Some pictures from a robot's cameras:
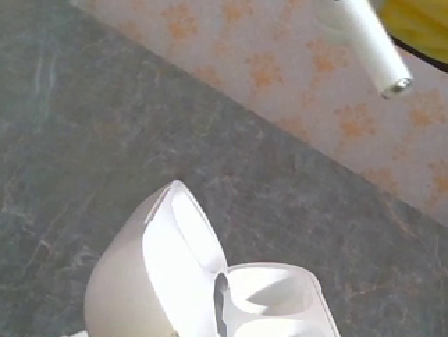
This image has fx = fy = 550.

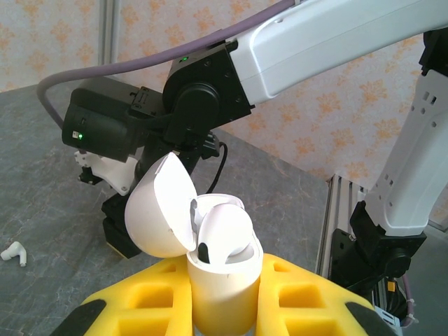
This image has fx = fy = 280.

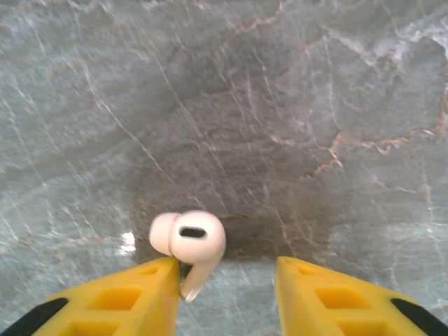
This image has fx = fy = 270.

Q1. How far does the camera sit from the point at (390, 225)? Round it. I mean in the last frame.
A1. 3 inches.

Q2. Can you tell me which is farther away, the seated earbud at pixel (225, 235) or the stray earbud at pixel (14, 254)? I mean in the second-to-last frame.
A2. The stray earbud.

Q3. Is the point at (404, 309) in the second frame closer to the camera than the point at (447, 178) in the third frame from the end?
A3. Yes.

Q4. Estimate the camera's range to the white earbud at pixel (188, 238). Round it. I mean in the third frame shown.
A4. 3 inches.

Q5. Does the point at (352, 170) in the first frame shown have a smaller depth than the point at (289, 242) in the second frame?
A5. No.

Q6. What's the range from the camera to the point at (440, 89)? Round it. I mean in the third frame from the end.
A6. 26 inches.

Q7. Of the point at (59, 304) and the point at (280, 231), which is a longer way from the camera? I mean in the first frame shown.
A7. The point at (280, 231).

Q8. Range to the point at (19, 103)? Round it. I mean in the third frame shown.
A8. 3 inches.

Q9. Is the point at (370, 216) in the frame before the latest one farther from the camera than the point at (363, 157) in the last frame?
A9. Yes.

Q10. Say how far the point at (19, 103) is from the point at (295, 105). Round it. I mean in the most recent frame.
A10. 3 inches.

